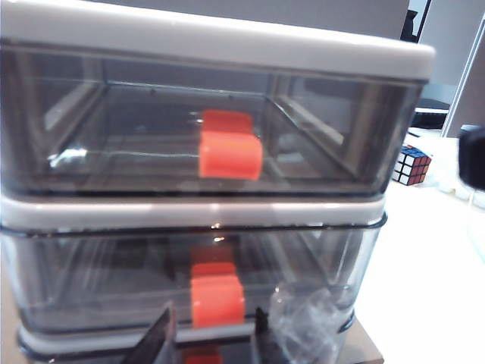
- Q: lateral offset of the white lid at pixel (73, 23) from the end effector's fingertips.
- Looks like 34 millimeters left.
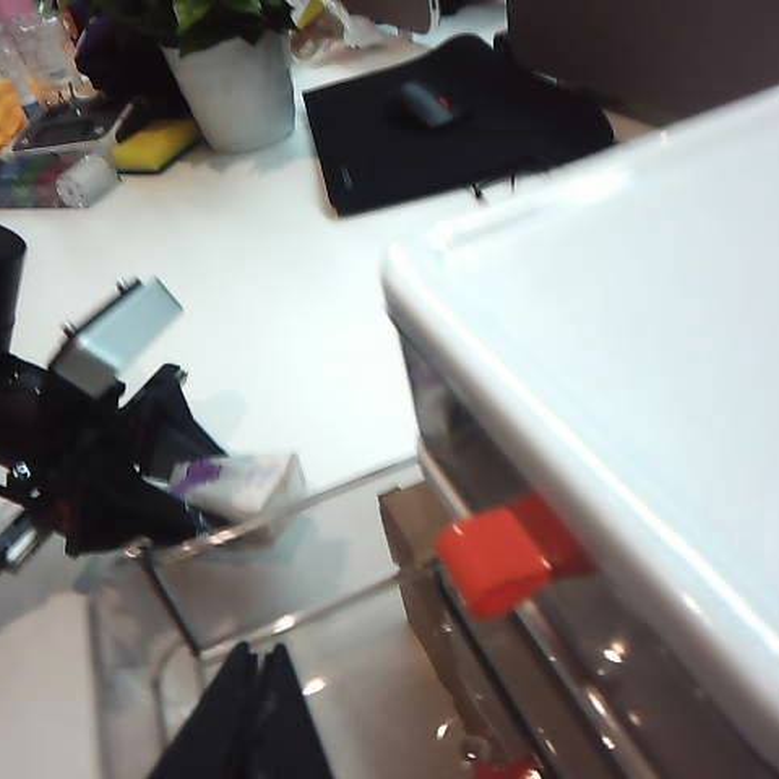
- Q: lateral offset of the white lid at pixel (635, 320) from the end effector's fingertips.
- Looks like 61 millimeters right.
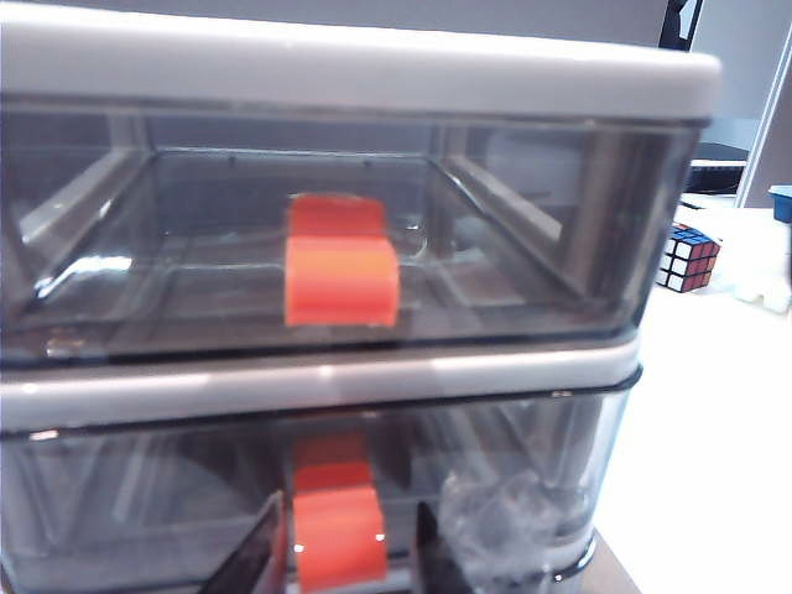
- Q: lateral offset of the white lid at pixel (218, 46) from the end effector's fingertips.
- Looks like 17 millimeters left.
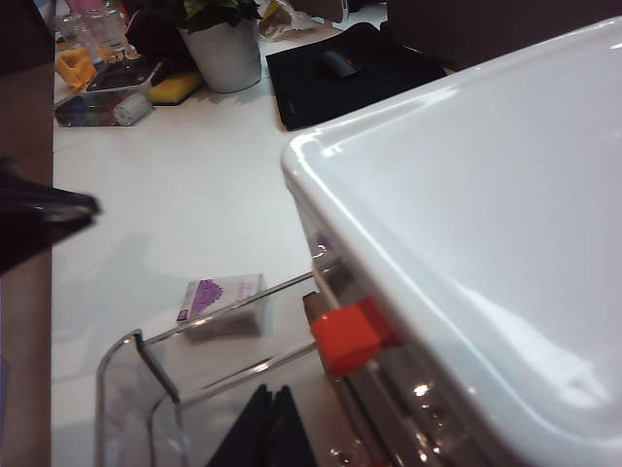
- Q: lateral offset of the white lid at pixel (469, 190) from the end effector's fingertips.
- Looks like 50 millimeters right.
